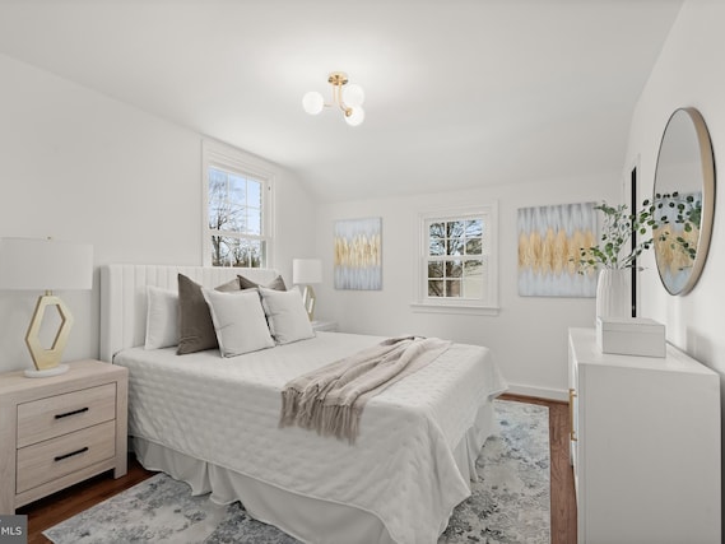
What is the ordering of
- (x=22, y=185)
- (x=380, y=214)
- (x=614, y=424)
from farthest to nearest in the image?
(x=380, y=214) > (x=22, y=185) > (x=614, y=424)

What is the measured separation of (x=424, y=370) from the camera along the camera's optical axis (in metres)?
2.28

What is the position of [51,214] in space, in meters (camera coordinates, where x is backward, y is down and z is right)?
(-2.49, -0.37, -2.01)

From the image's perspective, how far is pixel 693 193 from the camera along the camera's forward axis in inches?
66.9

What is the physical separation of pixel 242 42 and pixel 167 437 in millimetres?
2297

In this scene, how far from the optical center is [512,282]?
418cm

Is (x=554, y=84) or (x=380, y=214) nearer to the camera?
(x=554, y=84)

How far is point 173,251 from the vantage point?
10.9ft

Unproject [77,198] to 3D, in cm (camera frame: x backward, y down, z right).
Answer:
(-263, -50, -195)

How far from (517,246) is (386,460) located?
10.2ft

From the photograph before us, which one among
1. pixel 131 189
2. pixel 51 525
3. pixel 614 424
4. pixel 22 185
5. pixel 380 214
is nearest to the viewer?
pixel 614 424

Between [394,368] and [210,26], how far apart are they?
81.4 inches

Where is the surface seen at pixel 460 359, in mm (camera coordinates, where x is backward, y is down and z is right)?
(-2545, 556, 617)

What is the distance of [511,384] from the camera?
414 centimetres

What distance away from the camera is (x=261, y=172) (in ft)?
14.0

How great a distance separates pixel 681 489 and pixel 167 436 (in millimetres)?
2405

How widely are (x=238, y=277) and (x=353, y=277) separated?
1.95 meters

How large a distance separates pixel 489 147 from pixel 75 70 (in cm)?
331

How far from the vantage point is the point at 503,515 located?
6.62ft

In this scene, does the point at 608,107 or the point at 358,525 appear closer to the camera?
the point at 358,525

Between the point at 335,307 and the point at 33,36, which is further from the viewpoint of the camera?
the point at 335,307

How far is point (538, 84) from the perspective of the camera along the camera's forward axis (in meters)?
2.75

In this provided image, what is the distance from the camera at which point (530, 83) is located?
8.94 feet
